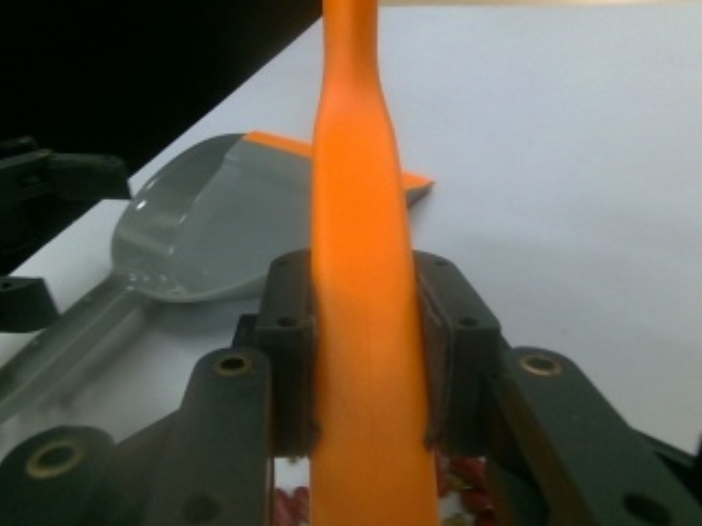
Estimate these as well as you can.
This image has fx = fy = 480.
Please report the distance between the lens and the spot at (x=654, y=161).

About 0.221 metres.

The spot at (x=66, y=413): more than 0.4 metres from the lens or not? Answer yes or no.

No.

Which of the two, the spot at (x=253, y=123) or the spot at (x=209, y=419), is further from the camera?

The spot at (x=253, y=123).

Tell me the distance between the camera and the spot at (x=12, y=281).

About 0.159 metres.

How much distance separates the camera from the spot at (x=332, y=213)?

About 0.091 metres.

how far away is the spot at (x=121, y=426) from the camera in this shot

About 0.228 metres.

Between the spot at (x=332, y=213) and the spot at (x=253, y=123), how far is it?

About 0.328 metres.

